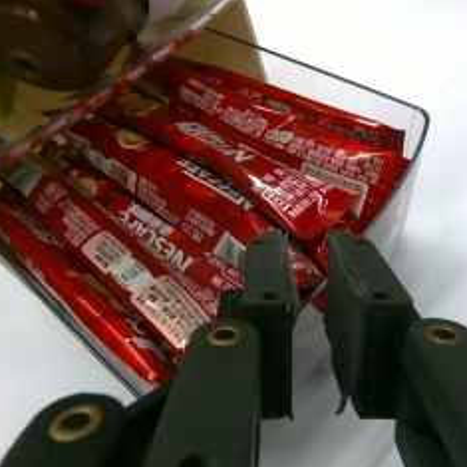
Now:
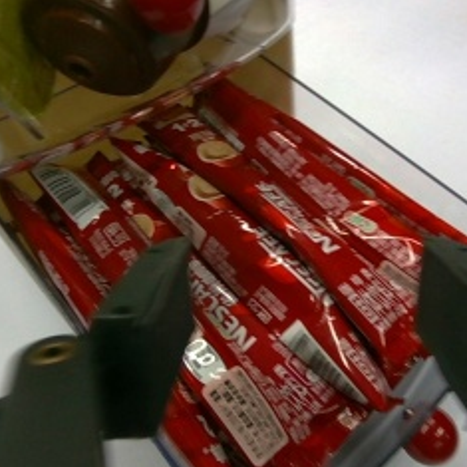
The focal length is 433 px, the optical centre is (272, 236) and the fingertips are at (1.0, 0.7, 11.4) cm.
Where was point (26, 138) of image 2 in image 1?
out of view
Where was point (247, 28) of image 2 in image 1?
[197, 5]
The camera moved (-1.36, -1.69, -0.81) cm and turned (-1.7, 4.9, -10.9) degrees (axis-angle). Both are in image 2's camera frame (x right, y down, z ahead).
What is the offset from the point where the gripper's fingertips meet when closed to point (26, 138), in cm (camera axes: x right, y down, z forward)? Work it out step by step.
Same point in image 1: out of view, so can't triangulate
Depth ≈ 12.4 cm
Right of the camera = (x - centre x) * depth / focal length = (26 - 272) * 12.4 / 433 = -7.0 cm
Down from the camera = (y - centre y) * depth / focal length = (138 - 236) * 12.4 / 433 = -2.8 cm
Offset = (right, down, depth) - fingertips = (-7.0, -2.8, 12.4) - (1.0, 0.7, 11.4) = (-8.0, -3.5, 1.0) cm
Would the fingertips close on that exact spot? no
